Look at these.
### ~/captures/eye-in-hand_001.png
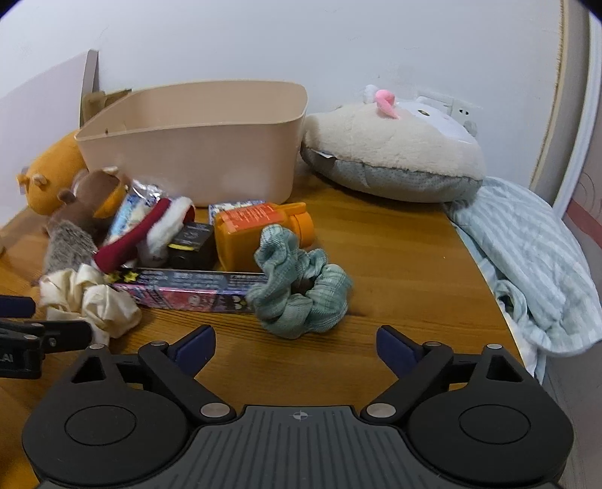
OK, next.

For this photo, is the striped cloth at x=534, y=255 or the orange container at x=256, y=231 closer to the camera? The orange container
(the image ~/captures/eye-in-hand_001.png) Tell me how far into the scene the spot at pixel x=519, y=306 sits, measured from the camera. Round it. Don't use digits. Twenty-nine centimetres
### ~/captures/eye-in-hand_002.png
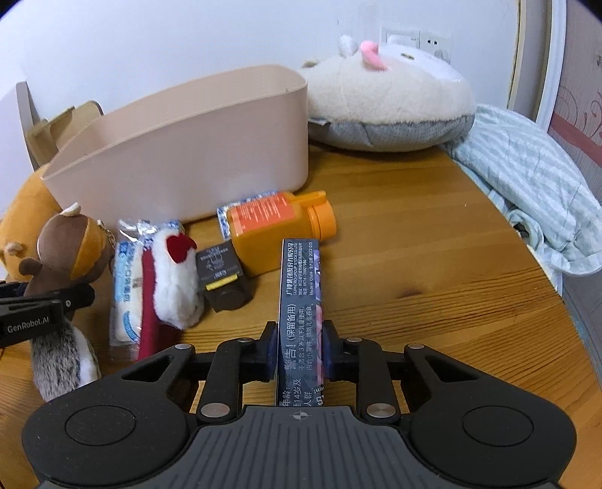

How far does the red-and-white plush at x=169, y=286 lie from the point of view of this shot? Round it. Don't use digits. Seventeen centimetres
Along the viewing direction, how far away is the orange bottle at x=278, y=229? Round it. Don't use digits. Twenty centimetres
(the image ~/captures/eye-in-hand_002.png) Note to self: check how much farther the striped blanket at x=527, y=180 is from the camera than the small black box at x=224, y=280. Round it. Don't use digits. Eleven centimetres
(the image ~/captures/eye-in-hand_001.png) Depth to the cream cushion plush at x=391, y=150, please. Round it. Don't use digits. Twenty-nine centimetres
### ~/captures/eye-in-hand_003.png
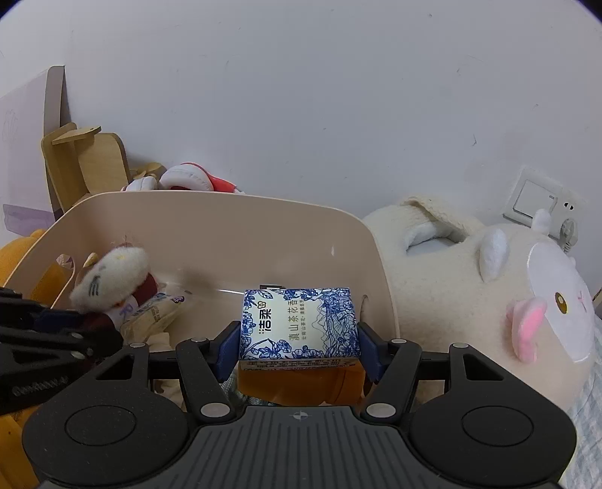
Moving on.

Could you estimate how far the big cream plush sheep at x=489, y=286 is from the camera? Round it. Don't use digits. Sixteen centimetres
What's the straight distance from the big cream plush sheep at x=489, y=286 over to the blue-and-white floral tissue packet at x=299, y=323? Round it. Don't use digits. Fourteen centimetres
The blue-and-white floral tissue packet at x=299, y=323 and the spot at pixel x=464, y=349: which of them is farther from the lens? The blue-and-white floral tissue packet at x=299, y=323
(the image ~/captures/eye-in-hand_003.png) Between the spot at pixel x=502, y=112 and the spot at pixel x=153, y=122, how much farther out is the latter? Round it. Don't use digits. Eleven centimetres
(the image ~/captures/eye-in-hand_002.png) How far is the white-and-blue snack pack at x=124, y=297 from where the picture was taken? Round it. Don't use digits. Twenty centimetres
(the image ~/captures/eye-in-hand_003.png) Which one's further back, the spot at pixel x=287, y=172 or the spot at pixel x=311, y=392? The spot at pixel x=287, y=172
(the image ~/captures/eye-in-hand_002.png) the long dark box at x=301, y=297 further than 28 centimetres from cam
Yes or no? No
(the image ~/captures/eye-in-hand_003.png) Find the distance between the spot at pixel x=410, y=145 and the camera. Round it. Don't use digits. Thirty-one centimetres
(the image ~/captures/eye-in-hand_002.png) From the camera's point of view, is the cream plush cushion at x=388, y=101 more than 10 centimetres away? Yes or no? Yes
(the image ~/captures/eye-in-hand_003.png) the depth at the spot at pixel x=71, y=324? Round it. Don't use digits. Fourteen centimetres
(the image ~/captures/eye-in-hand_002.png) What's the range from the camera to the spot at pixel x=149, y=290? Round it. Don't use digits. Seventeen centimetres
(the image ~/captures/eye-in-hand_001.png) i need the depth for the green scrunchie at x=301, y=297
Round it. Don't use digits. Eighteen centimetres
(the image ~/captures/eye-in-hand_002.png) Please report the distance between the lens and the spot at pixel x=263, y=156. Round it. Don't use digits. Twenty-four centimetres
